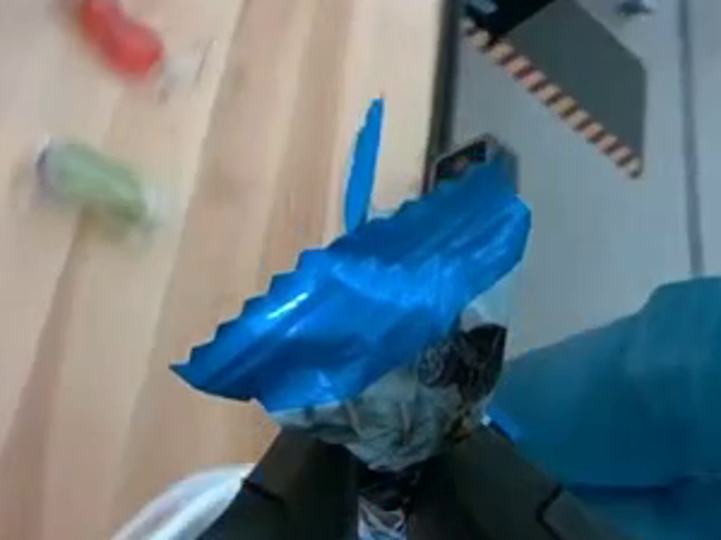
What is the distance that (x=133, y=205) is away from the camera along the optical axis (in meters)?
0.346

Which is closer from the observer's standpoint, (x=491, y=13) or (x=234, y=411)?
(x=234, y=411)

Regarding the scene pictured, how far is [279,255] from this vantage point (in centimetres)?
39.4

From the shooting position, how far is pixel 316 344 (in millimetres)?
71

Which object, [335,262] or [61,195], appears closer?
[335,262]

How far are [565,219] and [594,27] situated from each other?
77.8 centimetres

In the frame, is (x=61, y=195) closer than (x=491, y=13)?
Yes

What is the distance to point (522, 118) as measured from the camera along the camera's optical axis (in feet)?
7.159

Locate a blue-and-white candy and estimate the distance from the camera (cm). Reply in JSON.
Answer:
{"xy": [361, 306], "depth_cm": 7.1}

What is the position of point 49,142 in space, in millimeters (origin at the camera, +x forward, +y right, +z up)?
(332, -136, 56)

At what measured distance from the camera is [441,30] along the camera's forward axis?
540 millimetres

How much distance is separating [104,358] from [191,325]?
4.5cm

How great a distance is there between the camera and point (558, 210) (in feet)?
7.071

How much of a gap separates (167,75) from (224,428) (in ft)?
0.577

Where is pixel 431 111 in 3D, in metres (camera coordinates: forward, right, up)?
(0.505, 0.044, 0.101)

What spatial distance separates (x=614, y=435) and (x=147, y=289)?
13.20 inches

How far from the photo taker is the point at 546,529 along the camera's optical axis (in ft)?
0.222

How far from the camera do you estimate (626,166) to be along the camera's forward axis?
2.431 metres
